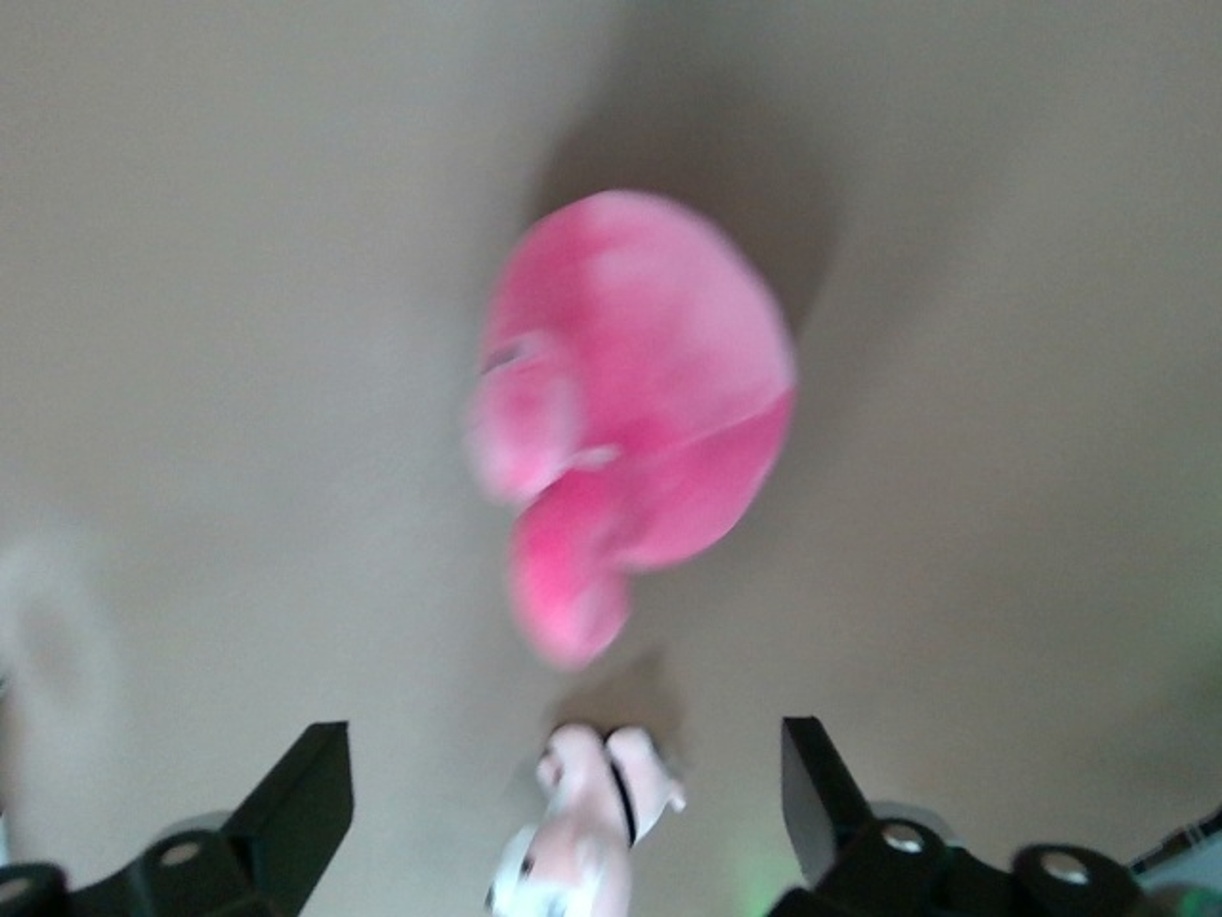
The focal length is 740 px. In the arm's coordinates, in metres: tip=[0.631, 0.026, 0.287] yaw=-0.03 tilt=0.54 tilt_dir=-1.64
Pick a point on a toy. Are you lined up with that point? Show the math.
Toy: pixel (638, 419)
Spot straight below the gripper: (596, 312)
Gap right in the image ~ 0.019 m
Gap up in the image ~ -0.032 m
Image right, in the arm's axes = (cos(yaw), sin(yaw)) = (cos(-0.03), sin(-0.03)) = (1.000, -0.030)
Image up, in the arm's axes = (-sin(yaw), cos(yaw)) = (0.030, 1.000)
Move = gap right * image right + gap up * image up = 0.019 * (1.000, -0.030) + (-0.032) * (0.030, 1.000) = (0.018, -0.033) m
Target = tip + move = (0.631, 0.026) + (0.018, -0.033) = (0.649, -0.007) m
Length of the move = sqrt(0.018**2 + (-0.033)**2) = 0.038 m
Lined up (within 0.02 m)? 0.038 >= 0.02, so no
